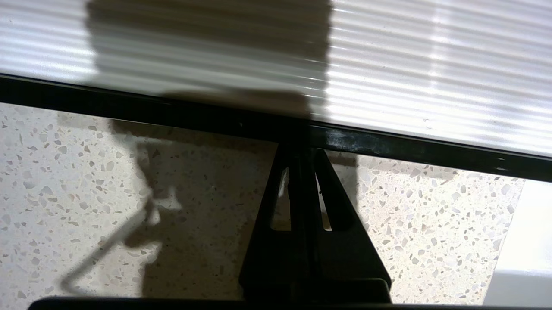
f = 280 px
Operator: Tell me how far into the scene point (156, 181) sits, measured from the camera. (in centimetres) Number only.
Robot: 15.7
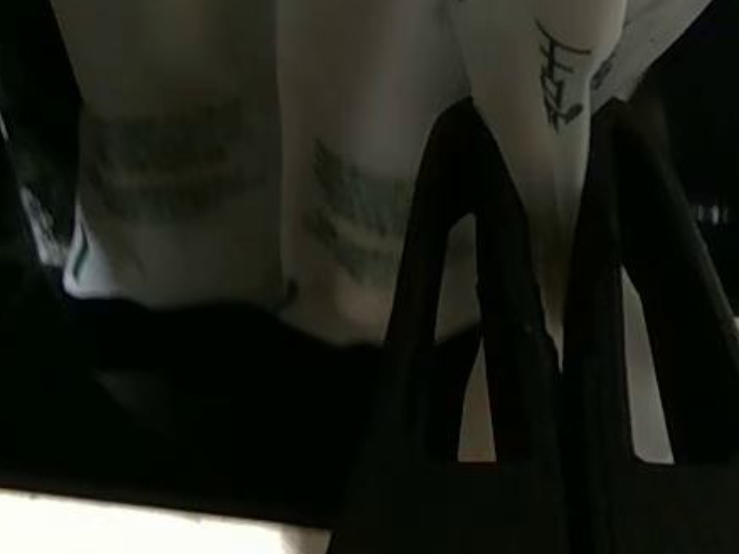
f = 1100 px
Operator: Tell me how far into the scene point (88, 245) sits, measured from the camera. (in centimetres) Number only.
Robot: 16.2
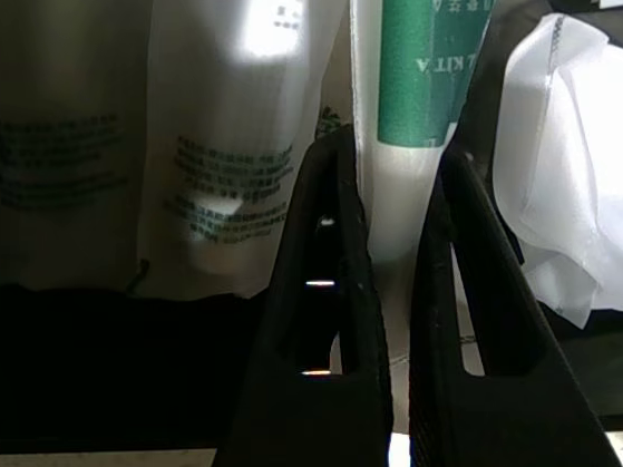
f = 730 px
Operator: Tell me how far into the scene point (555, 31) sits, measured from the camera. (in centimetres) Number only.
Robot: 12.3
